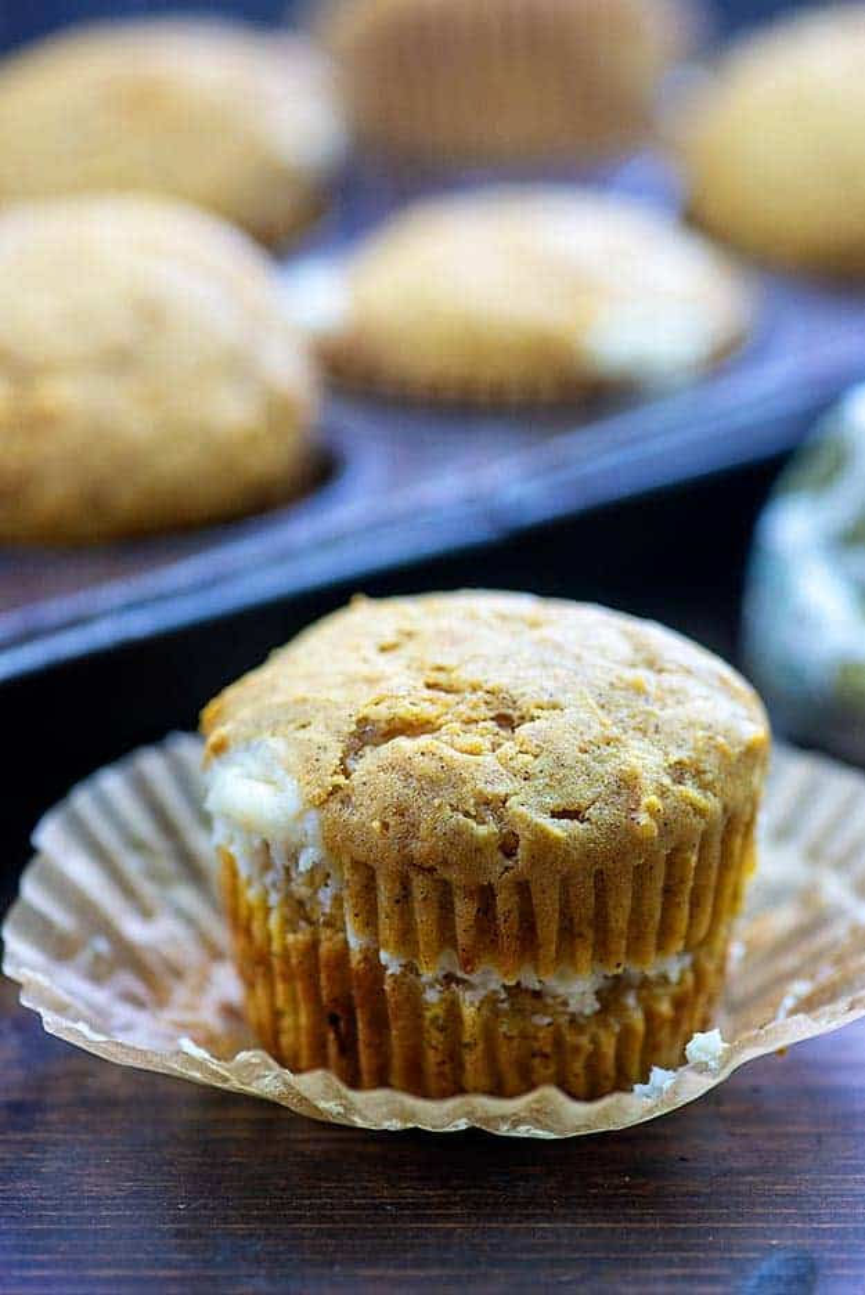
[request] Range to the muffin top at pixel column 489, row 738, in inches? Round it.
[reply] I'd say 12 in.
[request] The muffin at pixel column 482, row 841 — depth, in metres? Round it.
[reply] About 0.31 m.
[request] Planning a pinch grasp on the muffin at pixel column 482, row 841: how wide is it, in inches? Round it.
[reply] I'd say 3 in.
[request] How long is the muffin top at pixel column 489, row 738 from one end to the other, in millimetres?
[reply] Maybe 70 mm.
